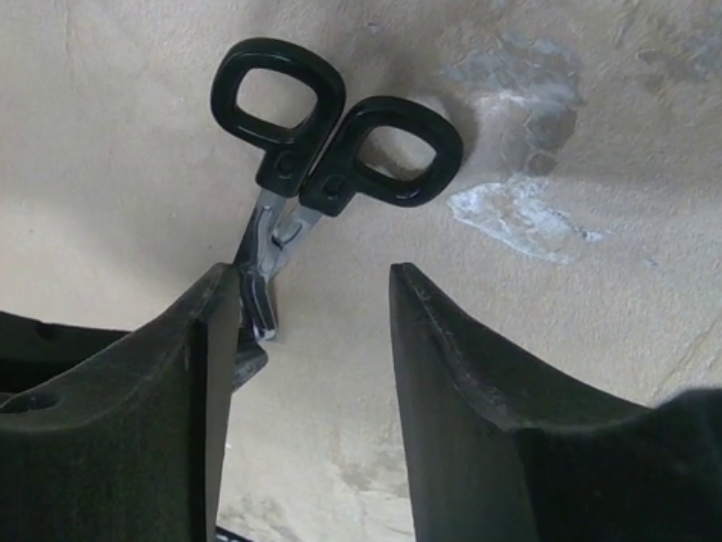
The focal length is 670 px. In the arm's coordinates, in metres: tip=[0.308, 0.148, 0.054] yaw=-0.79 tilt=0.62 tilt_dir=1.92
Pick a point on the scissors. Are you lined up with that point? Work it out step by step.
Scissors: pixel (310, 167)
Going straight down, the gripper lands at: (387, 194)
Error right in the picture ≈ -0.021 m
Error up in the picture ≈ 0.003 m
Picture right, in the arm's axes = (cos(yaw), sin(yaw)) = (cos(-0.79), sin(-0.79)) = (0.704, -0.710)
Picture up, in the arm's axes = (-sin(yaw), cos(yaw)) = (0.710, 0.704)
Move = error right × picture right + error up × picture up = -0.021 × (0.704, -0.710) + 0.003 × (0.710, 0.704) = (-0.013, 0.017) m
Goal = tip + move = (0.308, 0.148) + (-0.013, 0.017) = (0.295, 0.165) m
Length of the move = √((-0.013)² + 0.017²) = 0.021 m
Lined up (within 0.02 m)? 0.021 ≥ 0.02, so no
